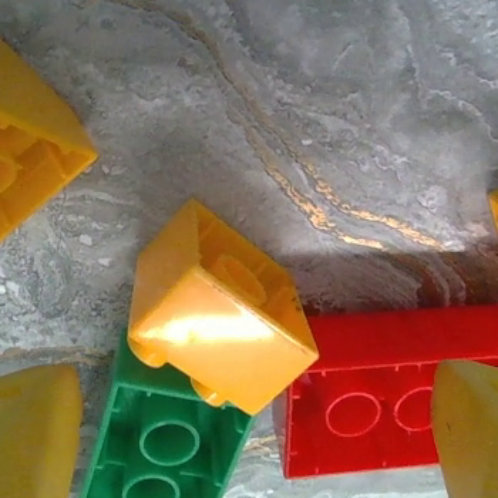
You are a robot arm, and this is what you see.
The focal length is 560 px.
Q1. Pushing the red brick at column 410, row 390 from its left side in the image, would it travel toward the edge or the middle of the photo?
A1. The edge.

Q2. Scanning the photo from right to left, which object comes up first: the yellow brick at column 211, row 319 or the red brick at column 410, row 390?
A2. The red brick.

